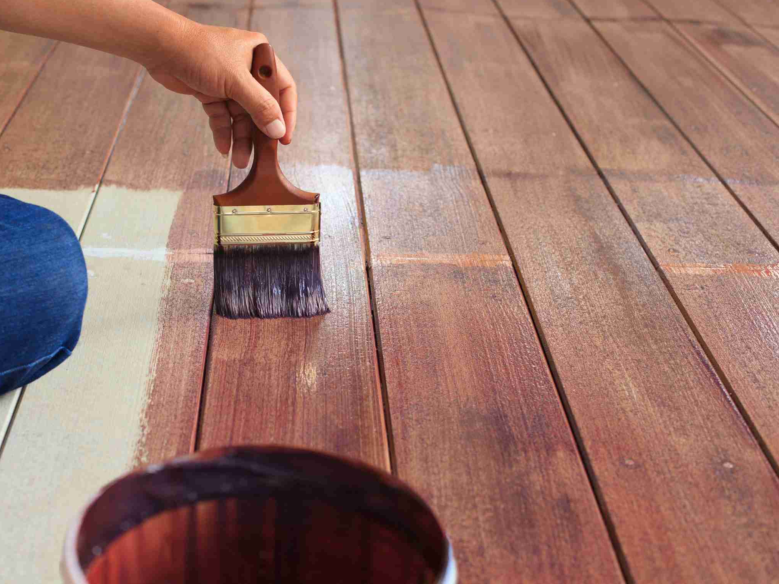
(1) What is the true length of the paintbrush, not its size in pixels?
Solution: Approximately 20 centimetres.
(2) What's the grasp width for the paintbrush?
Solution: About 8 centimetres, judging by the image.
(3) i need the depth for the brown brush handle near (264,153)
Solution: Estimated at 101 centimetres.
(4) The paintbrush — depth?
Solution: I'd estimate 103 centimetres.
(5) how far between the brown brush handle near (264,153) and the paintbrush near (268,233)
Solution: Looks like 6 centimetres.
